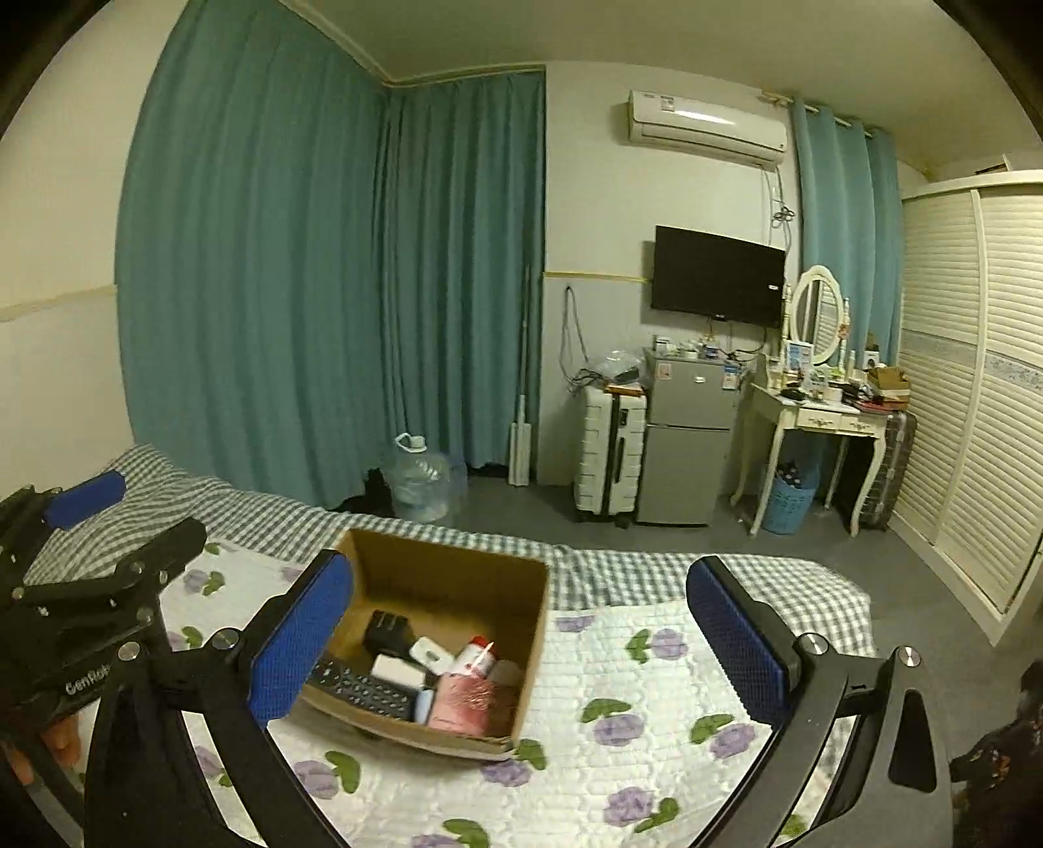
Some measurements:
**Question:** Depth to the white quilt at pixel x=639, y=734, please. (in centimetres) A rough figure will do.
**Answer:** I'd estimate 30 centimetres.

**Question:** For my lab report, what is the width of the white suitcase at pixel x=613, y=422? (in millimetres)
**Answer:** That'd be about 275 millimetres.

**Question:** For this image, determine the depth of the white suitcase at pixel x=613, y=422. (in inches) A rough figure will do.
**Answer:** Around 67 inches.

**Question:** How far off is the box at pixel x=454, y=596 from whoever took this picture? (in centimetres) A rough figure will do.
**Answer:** Estimated at 44 centimetres.

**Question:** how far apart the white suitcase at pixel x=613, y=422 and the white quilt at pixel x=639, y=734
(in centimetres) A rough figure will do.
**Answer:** About 148 centimetres apart.

